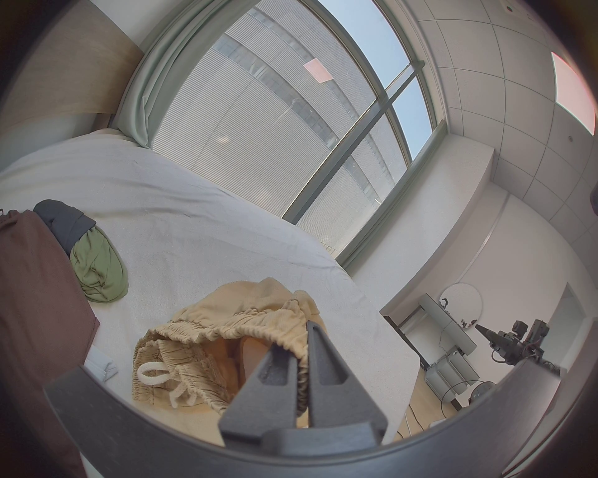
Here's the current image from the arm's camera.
Length of the straight line joining the spot at (389, 130) and the spot at (389, 101) (meters)? Leave out the unit. 0.37
Length of the straight line joining the spot at (282, 158) and the spot at (309, 221) (meters)? Leave out the unit. 0.69
Length of the straight line joining the spot at (220, 176) and the spot at (262, 141) (meters)? Leave out the unit. 0.43
